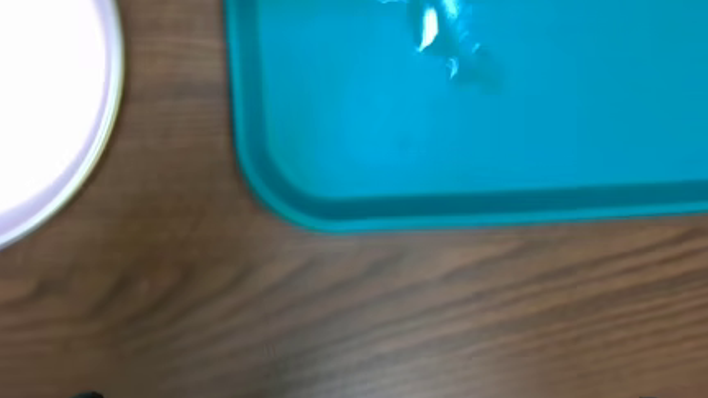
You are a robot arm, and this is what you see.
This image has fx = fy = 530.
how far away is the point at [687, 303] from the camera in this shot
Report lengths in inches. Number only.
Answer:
12.1
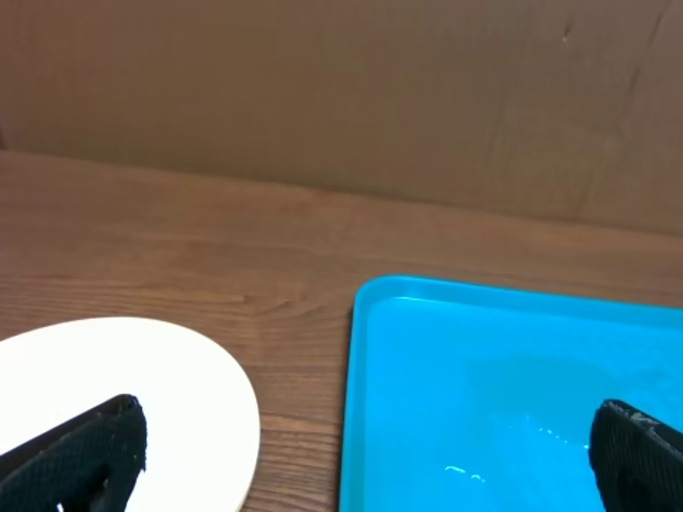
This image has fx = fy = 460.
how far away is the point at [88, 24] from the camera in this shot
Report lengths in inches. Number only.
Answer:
21.8
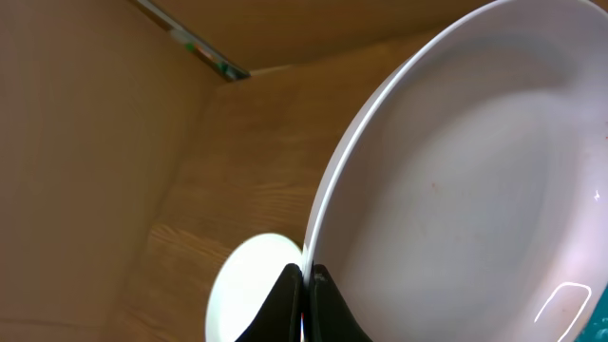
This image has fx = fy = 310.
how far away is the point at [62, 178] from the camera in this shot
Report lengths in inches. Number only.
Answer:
23.3
